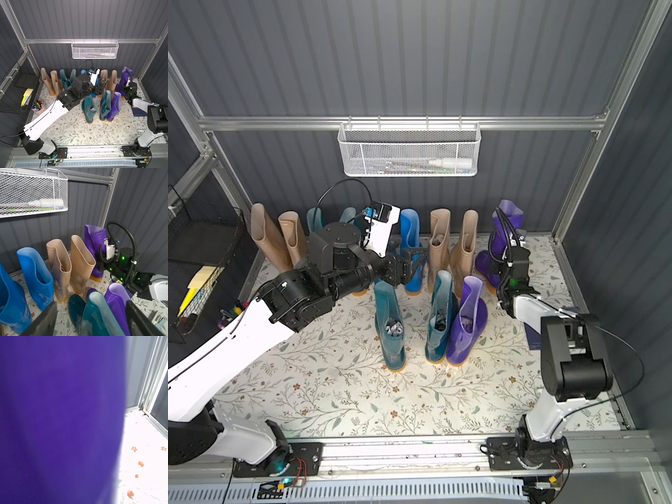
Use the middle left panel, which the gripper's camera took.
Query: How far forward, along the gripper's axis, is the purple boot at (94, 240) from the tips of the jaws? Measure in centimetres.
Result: 31.9
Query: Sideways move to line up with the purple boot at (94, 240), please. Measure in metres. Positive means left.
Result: -0.017
